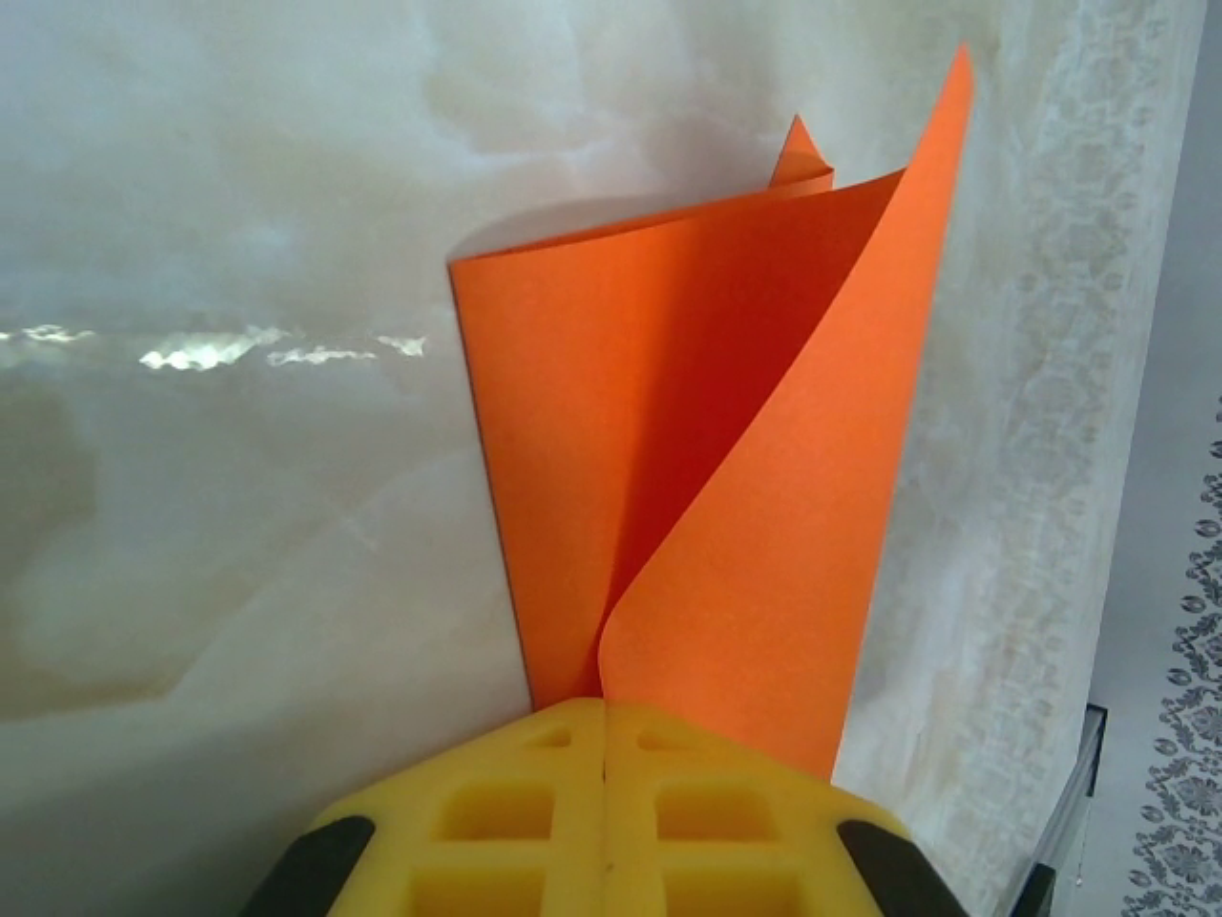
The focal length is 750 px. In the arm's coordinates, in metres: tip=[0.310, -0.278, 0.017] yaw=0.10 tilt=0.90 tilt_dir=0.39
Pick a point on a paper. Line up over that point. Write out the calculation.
Paper: at (726, 440)
Going straight down, the gripper lands at: (572, 723)
Error right in the image ≈ 0.015 m
Error up in the image ≈ 0.037 m
Image right, in the arm's axes = (cos(yaw), sin(yaw)) = (cos(0.10), sin(0.10)) = (0.995, 0.100)
Image up, in the arm's axes = (-sin(yaw), cos(yaw)) = (-0.100, 0.995)
Move = error right × image right + error up × image up = 0.015 × (0.995, 0.100) + 0.037 × (-0.100, 0.995) = (0.011, 0.038) m
Goal = tip + move = (0.310, -0.278) + (0.011, 0.038) = (0.321, -0.240) m
Distance to move = √(0.011² + 0.038²) = 0.040 m
Lined up before moving (within 0.02 m)? 0.040 ≥ 0.02, so no
